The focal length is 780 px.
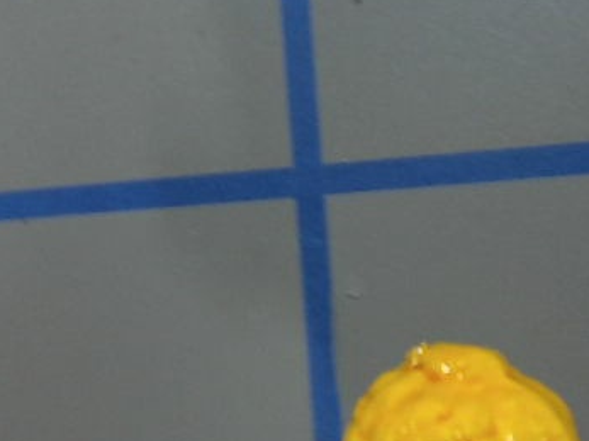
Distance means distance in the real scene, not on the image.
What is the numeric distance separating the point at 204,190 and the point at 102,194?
0.120 ft

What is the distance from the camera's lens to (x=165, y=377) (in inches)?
10.85

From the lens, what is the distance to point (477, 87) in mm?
247

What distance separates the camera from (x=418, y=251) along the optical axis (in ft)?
0.830

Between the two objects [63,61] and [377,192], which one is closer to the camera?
[377,192]

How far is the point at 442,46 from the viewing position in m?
0.250

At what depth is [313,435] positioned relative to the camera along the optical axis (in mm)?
263

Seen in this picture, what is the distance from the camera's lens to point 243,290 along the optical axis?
10.55 inches

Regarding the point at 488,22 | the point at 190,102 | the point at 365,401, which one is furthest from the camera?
the point at 190,102

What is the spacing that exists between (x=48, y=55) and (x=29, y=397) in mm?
120

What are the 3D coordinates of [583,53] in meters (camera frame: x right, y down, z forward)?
(0.091, -0.053, 0.239)

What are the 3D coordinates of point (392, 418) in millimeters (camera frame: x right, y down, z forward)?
(18, 37, 145)

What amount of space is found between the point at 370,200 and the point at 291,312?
4.6cm

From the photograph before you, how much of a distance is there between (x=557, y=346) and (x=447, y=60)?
99 mm

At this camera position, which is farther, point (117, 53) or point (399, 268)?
point (117, 53)

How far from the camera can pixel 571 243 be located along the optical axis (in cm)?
24.0

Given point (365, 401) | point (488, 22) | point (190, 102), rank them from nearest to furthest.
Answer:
point (365, 401), point (488, 22), point (190, 102)

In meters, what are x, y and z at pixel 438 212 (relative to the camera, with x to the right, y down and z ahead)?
(0.047, -0.002, 0.251)

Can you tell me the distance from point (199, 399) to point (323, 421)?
0.143 feet

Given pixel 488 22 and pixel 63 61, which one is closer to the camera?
pixel 488 22

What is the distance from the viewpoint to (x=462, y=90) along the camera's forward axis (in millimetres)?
248

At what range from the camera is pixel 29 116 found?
287 mm

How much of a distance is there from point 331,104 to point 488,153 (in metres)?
0.054
